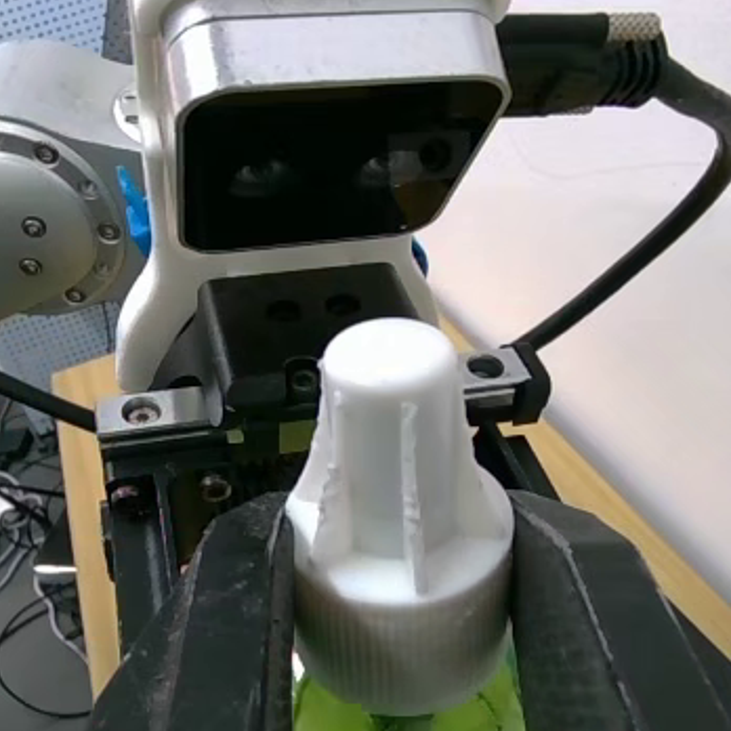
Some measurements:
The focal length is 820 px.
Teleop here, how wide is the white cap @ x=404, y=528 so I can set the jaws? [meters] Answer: 0.025
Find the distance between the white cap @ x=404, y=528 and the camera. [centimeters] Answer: 8.4
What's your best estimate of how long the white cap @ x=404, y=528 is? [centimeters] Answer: 4.5
